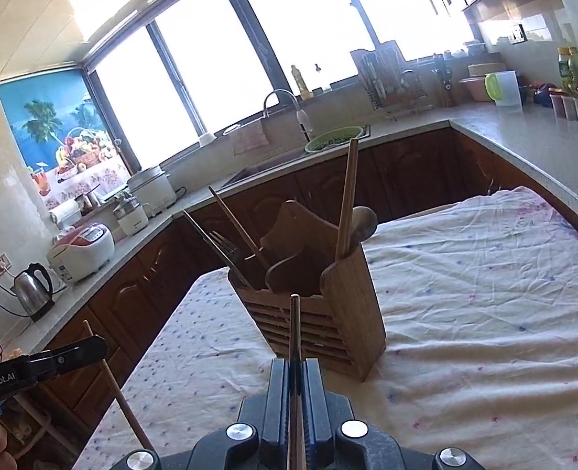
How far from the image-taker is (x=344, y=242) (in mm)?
292

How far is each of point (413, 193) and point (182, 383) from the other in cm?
120.1

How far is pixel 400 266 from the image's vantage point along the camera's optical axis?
477 millimetres

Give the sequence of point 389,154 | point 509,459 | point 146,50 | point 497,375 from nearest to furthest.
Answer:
point 509,459 → point 497,375 → point 389,154 → point 146,50

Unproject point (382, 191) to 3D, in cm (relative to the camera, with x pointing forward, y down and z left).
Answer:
(135.2, -19.5, -40.2)

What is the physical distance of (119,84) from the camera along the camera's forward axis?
2.120 metres

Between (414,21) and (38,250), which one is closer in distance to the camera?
(38,250)

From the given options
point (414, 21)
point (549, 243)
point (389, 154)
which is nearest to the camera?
point (549, 243)

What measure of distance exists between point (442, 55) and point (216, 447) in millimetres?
1823

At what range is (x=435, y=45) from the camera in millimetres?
1559

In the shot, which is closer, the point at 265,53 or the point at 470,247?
the point at 470,247

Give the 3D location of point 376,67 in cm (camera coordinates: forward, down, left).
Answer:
(142.4, -85.5, -42.7)

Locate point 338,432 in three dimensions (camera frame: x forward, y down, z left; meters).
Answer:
(0.070, 0.049, -0.013)

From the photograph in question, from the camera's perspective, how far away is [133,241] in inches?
59.23

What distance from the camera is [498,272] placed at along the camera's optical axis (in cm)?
36.4

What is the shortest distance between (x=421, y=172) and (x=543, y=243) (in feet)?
3.144

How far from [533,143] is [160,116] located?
2320mm

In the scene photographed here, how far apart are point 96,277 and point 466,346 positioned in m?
1.345

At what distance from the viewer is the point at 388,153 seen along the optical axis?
1.275 meters

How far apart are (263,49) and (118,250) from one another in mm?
1492

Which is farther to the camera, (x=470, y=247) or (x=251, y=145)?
(x=251, y=145)

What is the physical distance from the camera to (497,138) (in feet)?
2.316

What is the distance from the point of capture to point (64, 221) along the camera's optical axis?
1548 mm
